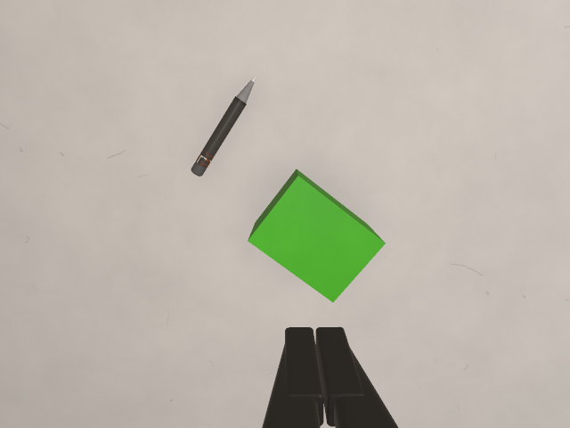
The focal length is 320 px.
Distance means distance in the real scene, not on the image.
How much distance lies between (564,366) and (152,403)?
0.380 m

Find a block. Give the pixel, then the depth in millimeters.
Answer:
(314, 236), 211 millimeters

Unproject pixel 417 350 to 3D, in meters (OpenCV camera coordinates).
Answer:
(0.119, 0.123, 0.285)

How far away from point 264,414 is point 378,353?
12.3 cm

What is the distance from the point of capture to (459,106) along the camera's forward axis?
0.779 feet

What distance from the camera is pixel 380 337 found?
0.282 meters

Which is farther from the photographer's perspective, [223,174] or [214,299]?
[214,299]

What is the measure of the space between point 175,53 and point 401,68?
6.50 inches

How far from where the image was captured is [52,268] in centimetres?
27.1

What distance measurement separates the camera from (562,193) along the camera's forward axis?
0.251 meters

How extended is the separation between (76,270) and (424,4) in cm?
34.1

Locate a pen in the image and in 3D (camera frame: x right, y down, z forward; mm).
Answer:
(222, 130), at (-46, -61, 234)

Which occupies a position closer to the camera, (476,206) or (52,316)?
(476,206)

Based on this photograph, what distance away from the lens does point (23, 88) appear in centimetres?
23.8

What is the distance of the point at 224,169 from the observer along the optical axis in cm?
25.0

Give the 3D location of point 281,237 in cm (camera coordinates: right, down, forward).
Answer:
(-0.2, 1.6, 21.1)

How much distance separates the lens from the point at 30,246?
26.7cm

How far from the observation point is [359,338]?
28.3 cm
